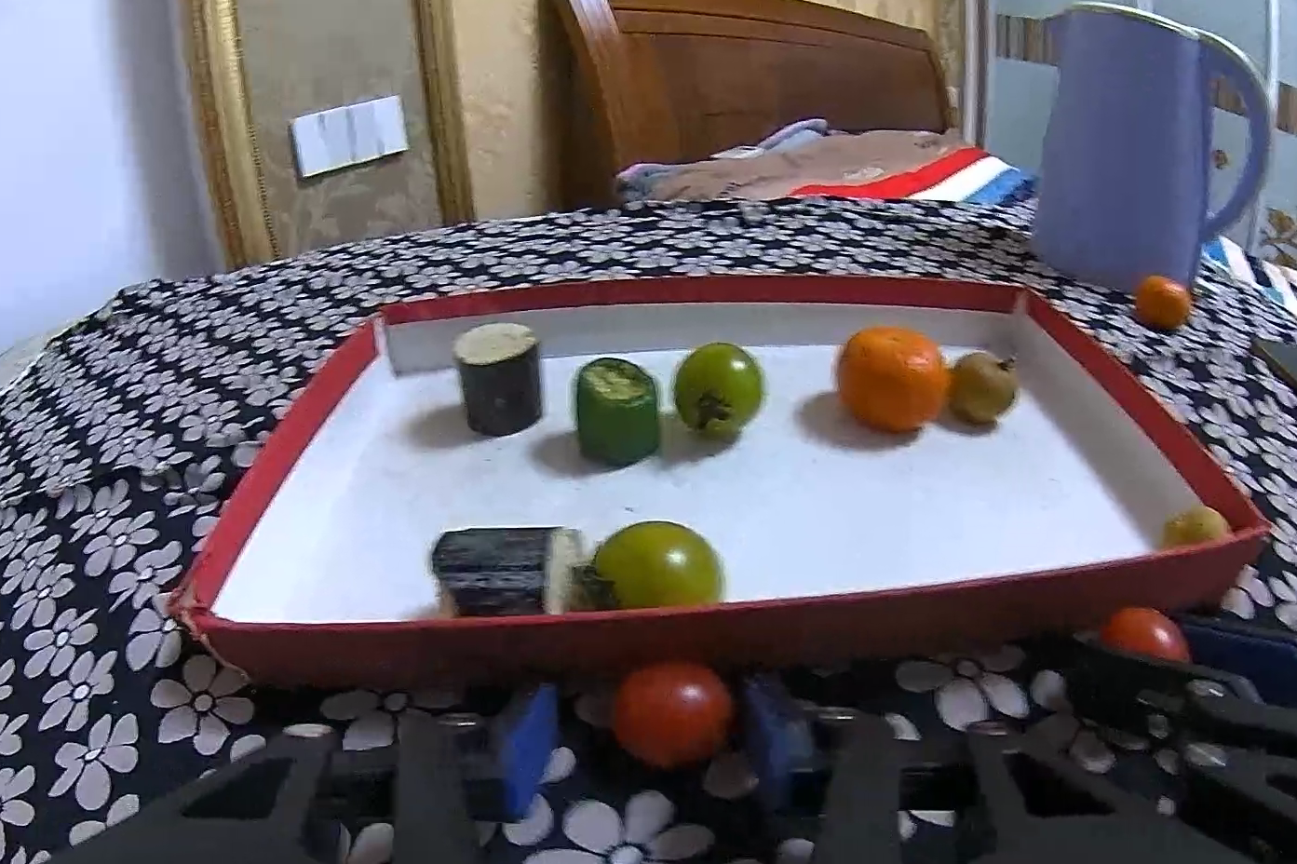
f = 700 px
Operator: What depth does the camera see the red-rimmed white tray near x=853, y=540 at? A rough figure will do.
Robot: About 208 mm.
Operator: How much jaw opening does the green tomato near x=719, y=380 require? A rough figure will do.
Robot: Something like 31 mm.
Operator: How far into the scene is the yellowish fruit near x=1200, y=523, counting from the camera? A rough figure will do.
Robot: 170 mm, roughly.
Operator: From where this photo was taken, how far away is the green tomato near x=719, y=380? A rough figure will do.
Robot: It's roughly 237 mm from the lens.
